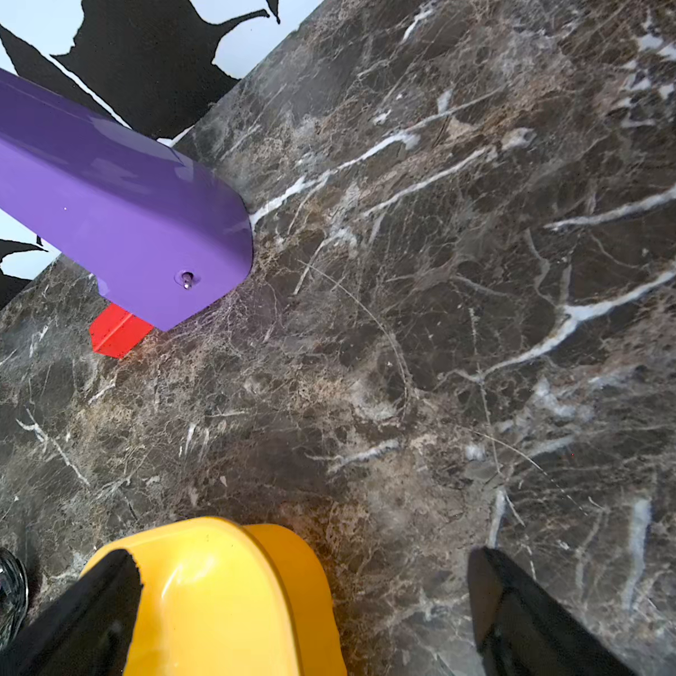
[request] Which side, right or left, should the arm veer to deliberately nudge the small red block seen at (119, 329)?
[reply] left
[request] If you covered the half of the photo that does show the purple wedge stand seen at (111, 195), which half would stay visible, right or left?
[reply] right
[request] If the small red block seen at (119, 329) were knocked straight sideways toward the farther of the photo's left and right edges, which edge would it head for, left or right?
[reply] right
